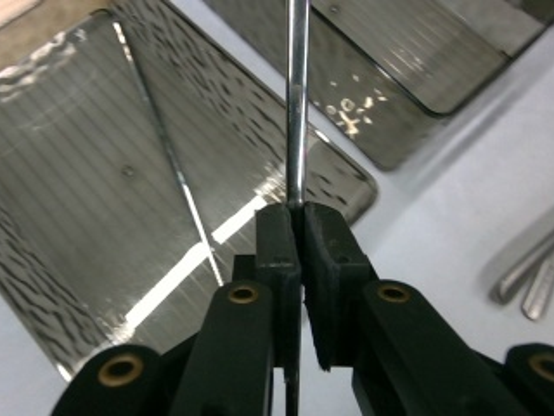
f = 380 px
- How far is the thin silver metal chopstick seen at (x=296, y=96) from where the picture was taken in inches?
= 3.4
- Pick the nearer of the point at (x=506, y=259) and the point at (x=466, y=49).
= point at (x=506, y=259)
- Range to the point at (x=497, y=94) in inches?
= 11.5
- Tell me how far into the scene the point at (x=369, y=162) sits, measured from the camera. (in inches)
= 10.5
